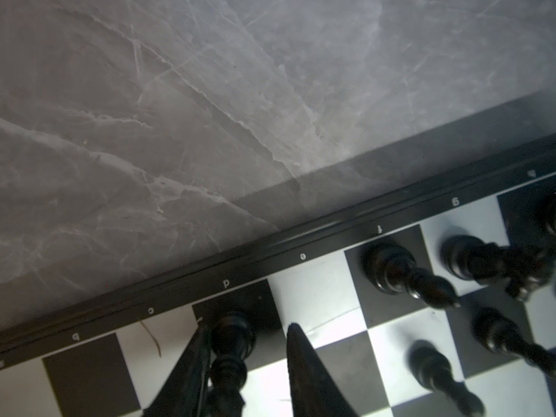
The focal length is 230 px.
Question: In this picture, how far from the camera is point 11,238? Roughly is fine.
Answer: Its depth is about 107 millimeters.

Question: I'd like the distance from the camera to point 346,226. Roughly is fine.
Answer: About 107 millimeters.

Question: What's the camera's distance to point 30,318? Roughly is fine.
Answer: Maybe 110 millimeters.

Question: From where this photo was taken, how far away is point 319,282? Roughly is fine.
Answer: 108 millimeters or so.

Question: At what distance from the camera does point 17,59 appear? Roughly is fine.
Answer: It's about 103 millimeters away.

